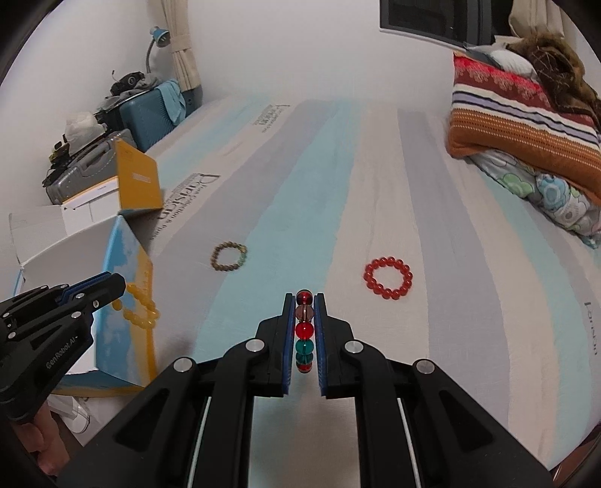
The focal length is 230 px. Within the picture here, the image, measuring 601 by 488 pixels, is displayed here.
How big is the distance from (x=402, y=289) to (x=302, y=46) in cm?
111.3

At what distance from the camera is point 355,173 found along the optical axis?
1.793 feet

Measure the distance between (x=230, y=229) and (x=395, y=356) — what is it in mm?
337

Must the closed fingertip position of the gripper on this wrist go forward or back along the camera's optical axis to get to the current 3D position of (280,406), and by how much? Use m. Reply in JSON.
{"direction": "forward", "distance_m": 0.080}

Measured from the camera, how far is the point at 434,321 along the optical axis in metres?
0.27

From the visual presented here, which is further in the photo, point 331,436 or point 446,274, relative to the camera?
point 446,274

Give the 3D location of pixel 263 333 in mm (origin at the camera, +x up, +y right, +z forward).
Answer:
(-35, -17, 86)

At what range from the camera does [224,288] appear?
0.32 meters

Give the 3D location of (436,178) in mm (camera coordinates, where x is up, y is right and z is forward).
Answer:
(183, 360, 551)

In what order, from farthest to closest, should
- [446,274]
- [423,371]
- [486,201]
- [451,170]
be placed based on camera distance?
1. [451,170]
2. [486,201]
3. [446,274]
4. [423,371]

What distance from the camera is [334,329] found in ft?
0.29

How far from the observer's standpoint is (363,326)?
0.28 metres

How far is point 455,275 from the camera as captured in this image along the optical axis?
0.32m

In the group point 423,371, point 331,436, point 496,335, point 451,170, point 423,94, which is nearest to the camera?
point 423,371

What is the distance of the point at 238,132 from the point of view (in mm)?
772

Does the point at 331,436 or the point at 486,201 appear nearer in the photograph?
the point at 331,436

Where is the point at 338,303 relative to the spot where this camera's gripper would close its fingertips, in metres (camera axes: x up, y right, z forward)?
(-0.043, 0.042, 0.172)

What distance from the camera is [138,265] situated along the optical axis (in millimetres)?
286

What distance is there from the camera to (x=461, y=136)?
0.58 m

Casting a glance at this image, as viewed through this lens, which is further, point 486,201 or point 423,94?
point 423,94

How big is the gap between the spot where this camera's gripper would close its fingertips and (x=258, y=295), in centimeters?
19.7

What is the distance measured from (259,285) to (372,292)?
16.0 cm

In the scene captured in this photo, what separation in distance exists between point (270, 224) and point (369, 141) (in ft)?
1.58

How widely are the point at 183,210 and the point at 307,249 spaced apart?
11.84 inches

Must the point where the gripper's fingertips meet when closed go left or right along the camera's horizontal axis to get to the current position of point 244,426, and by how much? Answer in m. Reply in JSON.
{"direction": "left", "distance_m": 0.016}

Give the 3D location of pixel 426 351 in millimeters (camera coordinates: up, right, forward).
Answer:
(-136, 152, 242)

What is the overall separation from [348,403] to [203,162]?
696mm
